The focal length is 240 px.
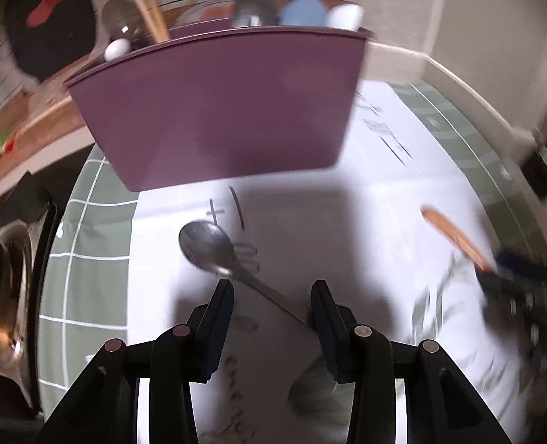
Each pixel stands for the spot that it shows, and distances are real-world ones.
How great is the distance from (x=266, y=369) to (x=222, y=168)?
131 mm

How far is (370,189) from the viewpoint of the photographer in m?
0.17

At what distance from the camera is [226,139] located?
14.1cm

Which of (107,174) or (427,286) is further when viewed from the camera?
(107,174)

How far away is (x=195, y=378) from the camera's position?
0.06m

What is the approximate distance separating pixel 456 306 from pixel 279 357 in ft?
0.40

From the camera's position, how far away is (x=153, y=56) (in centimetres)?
8.5

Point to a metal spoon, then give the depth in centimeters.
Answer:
(206, 247), 14.3 centimeters

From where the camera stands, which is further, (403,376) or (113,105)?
(113,105)

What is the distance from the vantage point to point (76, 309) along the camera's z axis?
0.351ft

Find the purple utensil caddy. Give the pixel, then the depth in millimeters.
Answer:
(225, 115), 126 millimeters

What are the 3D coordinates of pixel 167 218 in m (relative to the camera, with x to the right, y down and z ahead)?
(-0.074, -0.002, 0.154)

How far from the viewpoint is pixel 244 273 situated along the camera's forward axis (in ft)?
0.44

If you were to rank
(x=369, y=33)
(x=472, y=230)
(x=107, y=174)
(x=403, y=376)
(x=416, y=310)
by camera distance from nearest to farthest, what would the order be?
(x=403, y=376)
(x=369, y=33)
(x=416, y=310)
(x=472, y=230)
(x=107, y=174)

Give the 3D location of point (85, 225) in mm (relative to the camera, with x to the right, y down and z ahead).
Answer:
(-145, 2, 139)

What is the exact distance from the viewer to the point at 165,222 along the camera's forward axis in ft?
0.50

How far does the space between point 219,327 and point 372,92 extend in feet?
1.00

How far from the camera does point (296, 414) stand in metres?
0.09

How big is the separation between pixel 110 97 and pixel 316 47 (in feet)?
0.38
